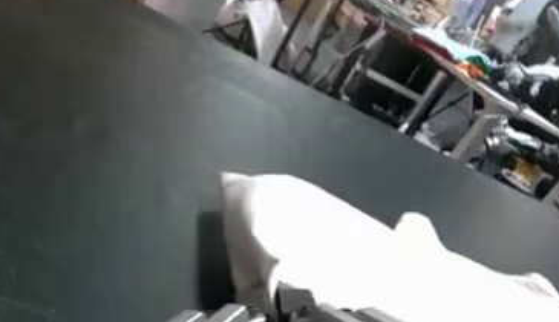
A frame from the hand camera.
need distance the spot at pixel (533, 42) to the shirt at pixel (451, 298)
293.5 centimeters

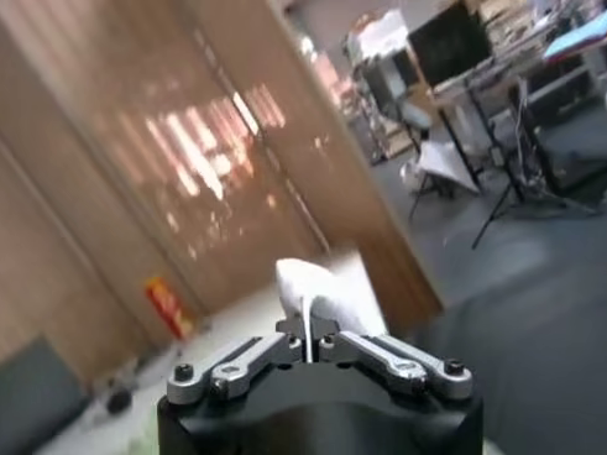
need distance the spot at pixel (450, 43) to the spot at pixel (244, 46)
142.4 centimeters

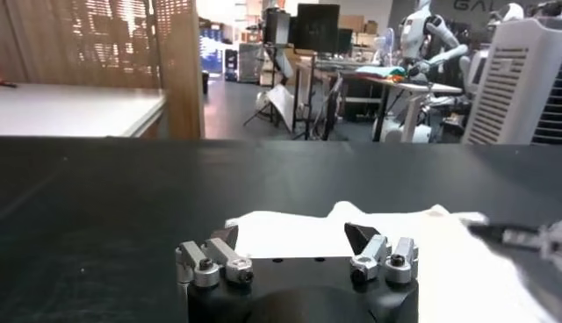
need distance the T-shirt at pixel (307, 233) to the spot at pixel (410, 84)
162.9 centimeters

